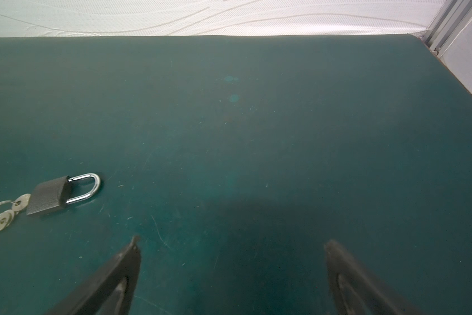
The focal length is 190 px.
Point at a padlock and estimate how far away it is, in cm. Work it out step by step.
Position in the image: (50, 196)
Edges: (58, 178), (66, 206)
Apparent size = √((66 - 58)² + (206 - 178)²) = 29 px
Physical size ≈ 2.9 cm
Distance = focal length · physical size / apparent size = 190 · 2.9 / 29 = 19.0 cm
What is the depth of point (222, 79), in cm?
28.8
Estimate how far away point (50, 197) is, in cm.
17.9
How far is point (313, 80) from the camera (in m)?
0.27
